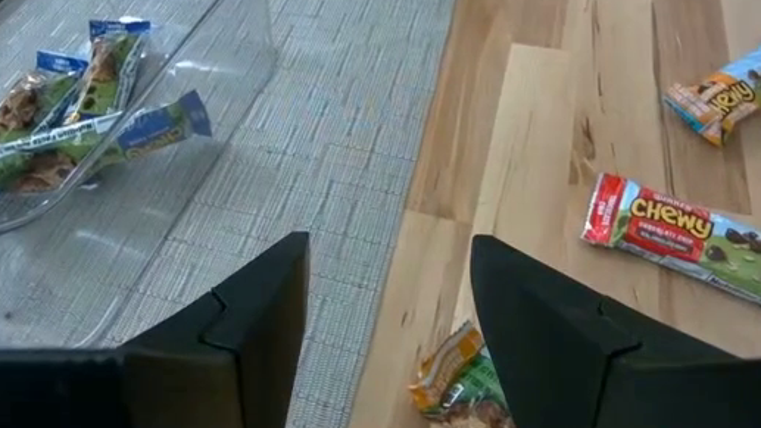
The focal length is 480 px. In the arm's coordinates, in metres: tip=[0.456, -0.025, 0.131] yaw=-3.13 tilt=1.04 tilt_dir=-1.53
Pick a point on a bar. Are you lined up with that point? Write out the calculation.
Bar: at (464, 381)
Spot straight below the gripper: (394, 401)
Gap right in the image ≈ 0.029 m
Gap up in the image ≈ 0.004 m
Image right, in the arm's axes = (cos(yaw), sin(yaw)) = (cos(-3.13), sin(-3.13)) = (-1.000, -0.012)
Image up, in the arm's axes = (-sin(yaw), cos(yaw)) = (0.012, -1.000)
Move = gap right × image right + gap up × image up = 0.029 × (-1.000, -0.012) + 0.004 × (0.012, -1.000) = (-0.029, -0.004) m
New position = tip + move = (0.456, -0.025) + (-0.029, -0.004) = (0.427, -0.029) m
Length of the move = √((-0.029)² + (-0.004)²) = 0.029 m
Lined up (within 0.02 m)? 0.029 ≥ 0.02, so no
